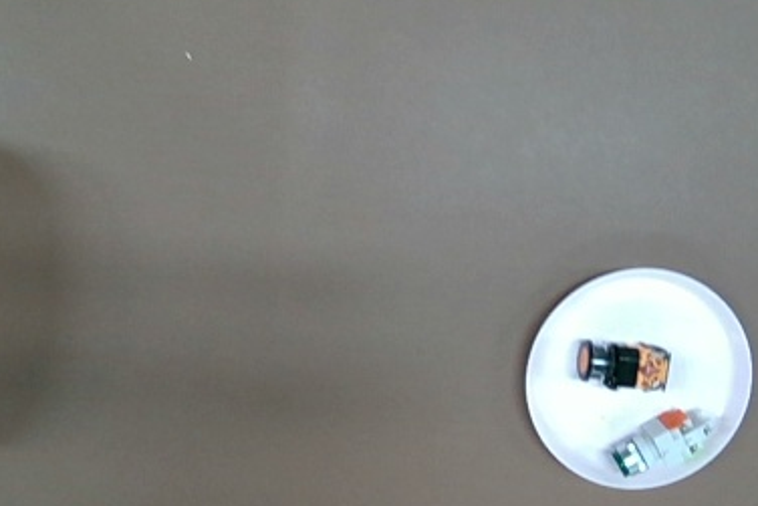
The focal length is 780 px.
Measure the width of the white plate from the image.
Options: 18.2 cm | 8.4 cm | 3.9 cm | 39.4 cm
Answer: 18.2 cm
